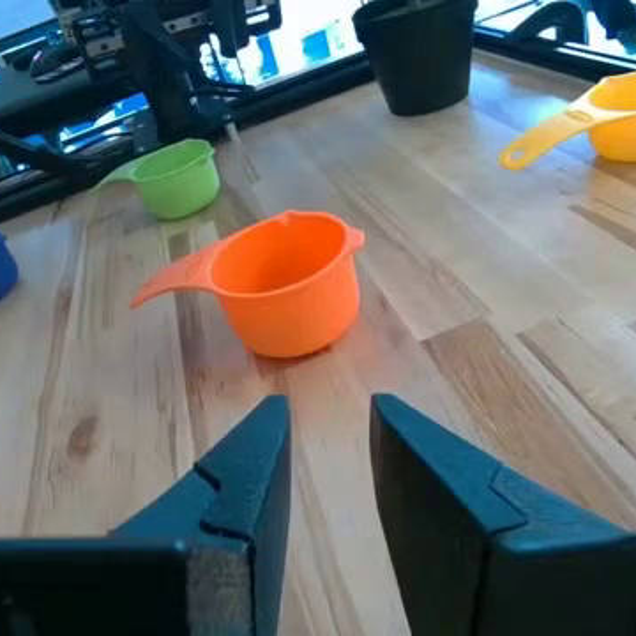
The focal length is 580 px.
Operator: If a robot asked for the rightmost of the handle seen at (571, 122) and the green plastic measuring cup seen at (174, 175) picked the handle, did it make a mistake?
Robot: No.
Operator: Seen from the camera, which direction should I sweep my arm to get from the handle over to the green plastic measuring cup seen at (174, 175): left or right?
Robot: Left.
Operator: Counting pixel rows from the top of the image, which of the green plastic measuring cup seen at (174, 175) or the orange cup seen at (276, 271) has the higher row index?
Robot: The orange cup.
